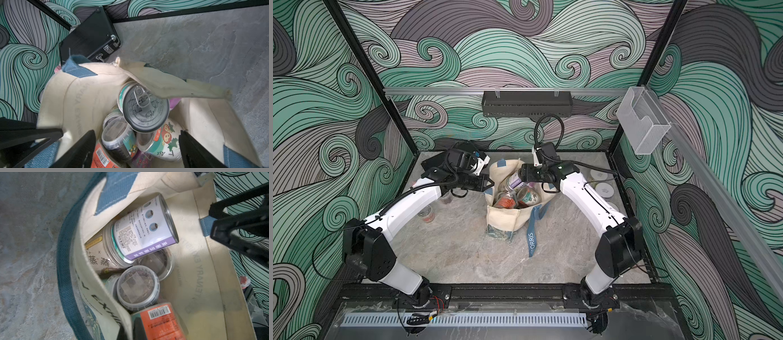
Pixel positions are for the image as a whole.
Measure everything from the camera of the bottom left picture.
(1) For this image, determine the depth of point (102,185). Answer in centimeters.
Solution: 7.7 cm.
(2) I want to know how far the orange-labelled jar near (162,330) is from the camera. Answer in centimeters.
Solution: 15.3 cm.
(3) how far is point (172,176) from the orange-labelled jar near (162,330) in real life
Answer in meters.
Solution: 0.182 m.
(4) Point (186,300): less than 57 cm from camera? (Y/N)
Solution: Y.
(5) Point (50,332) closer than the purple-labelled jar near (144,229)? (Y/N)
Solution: N.
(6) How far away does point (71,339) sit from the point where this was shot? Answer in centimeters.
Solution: 23.6 cm.
